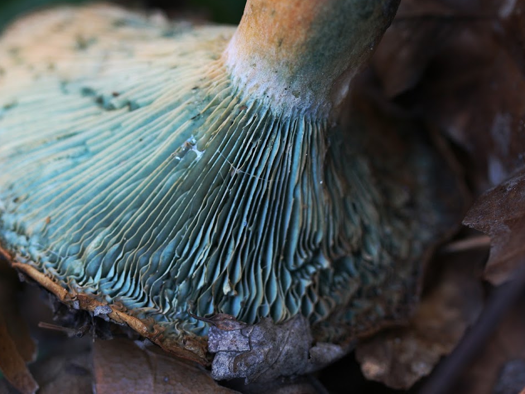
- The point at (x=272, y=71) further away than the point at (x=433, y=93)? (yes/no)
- no
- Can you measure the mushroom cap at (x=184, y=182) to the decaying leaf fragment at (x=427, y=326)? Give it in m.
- around 0.048 m
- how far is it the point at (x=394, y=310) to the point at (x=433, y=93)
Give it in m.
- around 0.041 m
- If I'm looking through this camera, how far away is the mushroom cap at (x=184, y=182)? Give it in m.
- around 0.115 m
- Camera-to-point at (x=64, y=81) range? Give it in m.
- around 0.129 m
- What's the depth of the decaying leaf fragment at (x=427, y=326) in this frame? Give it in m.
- around 0.131 m
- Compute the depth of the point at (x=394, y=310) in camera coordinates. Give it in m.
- around 0.129 m
